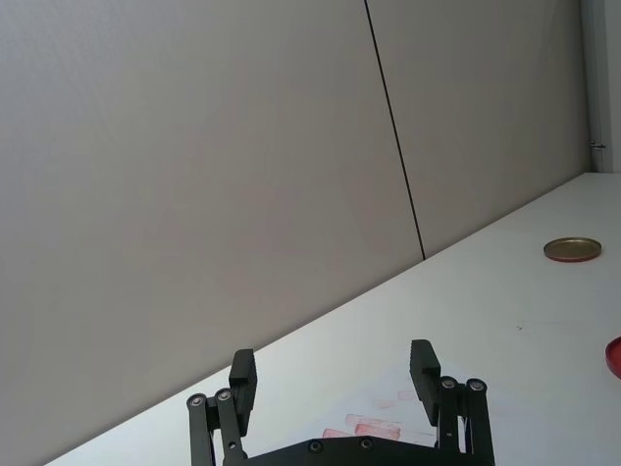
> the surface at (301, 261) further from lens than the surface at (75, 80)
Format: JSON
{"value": true}
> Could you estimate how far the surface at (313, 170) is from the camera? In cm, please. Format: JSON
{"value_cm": 49.6}
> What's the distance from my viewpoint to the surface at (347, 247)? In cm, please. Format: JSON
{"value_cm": 53.5}
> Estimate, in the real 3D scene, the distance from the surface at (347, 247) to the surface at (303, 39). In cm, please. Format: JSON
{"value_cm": 27.2}
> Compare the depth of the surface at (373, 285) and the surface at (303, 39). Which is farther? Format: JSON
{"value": "surface at (373, 285)"}
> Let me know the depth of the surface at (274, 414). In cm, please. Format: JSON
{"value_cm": 37.2}
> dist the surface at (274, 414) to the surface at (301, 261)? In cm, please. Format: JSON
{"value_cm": 19.4}
